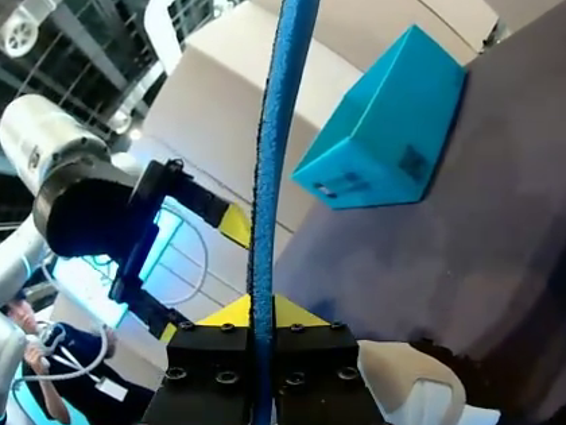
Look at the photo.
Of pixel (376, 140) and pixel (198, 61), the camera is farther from pixel (198, 61).
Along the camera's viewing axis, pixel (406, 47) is 1.3 feet out.
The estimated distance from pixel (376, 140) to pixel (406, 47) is 0.6 feet.
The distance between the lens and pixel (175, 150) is 6.1 feet.
